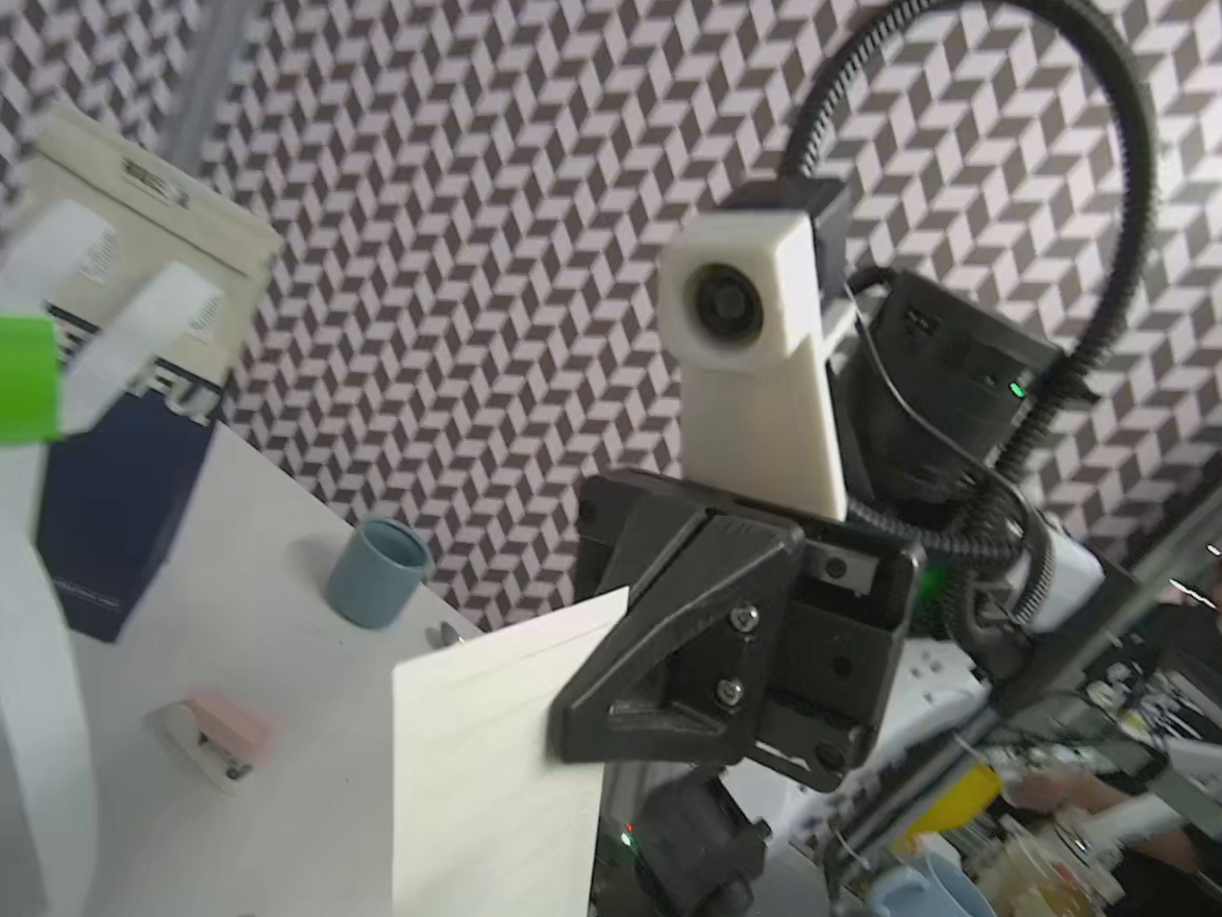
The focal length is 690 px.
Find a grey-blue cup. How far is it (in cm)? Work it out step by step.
Location: (381, 566)
Edges: (347, 618), (408, 527)
Span in pixels = √((408 - 347)² + (618 - 527)²) = 110 px
Actual span ≈ 9.7 cm
Distance from the camera = focal length × actual span / span in pixels = 690 × 9.7 / 110 = 60.8 cm
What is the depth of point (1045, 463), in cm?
64.4
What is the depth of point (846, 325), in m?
0.200
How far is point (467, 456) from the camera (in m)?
0.780
